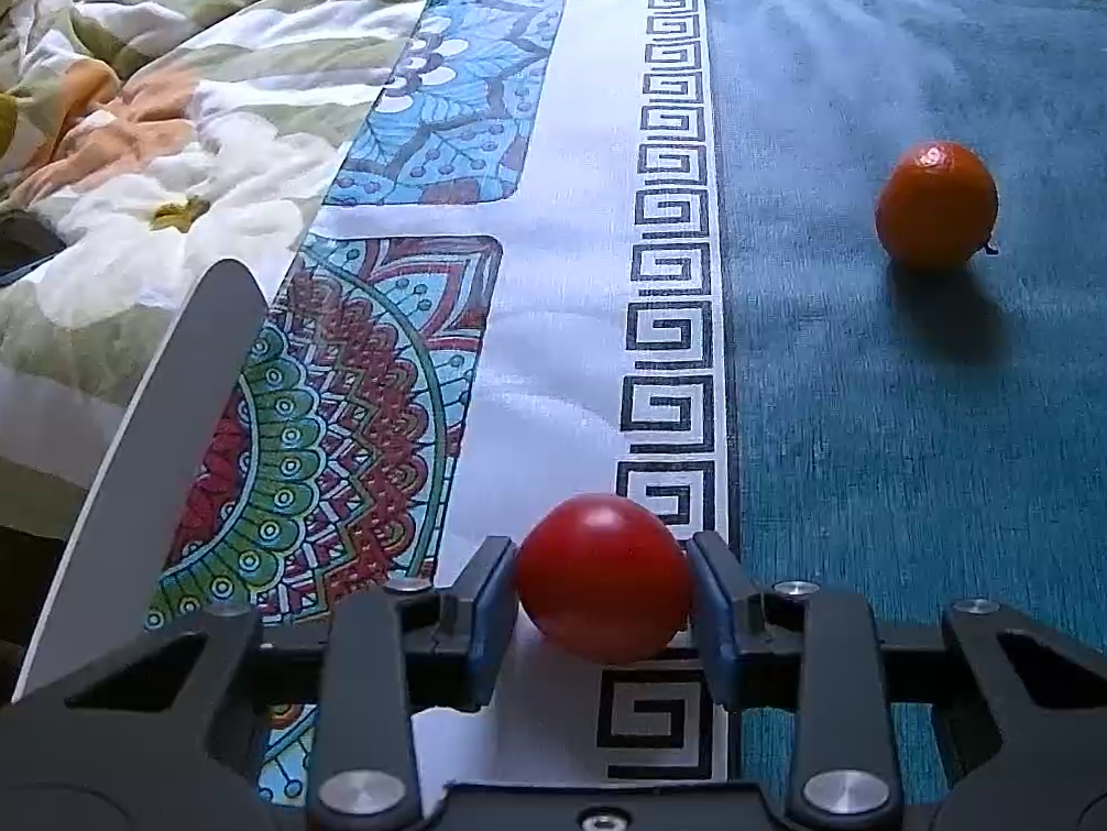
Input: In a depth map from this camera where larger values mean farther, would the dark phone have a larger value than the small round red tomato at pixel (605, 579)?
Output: yes
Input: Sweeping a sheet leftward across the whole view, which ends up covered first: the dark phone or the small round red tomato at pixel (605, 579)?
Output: the small round red tomato
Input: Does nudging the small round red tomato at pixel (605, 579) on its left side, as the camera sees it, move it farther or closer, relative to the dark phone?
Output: farther
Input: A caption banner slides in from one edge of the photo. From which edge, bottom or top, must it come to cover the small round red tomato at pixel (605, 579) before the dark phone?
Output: bottom
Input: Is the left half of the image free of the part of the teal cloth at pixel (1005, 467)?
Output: yes
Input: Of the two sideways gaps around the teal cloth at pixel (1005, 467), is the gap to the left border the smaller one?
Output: no
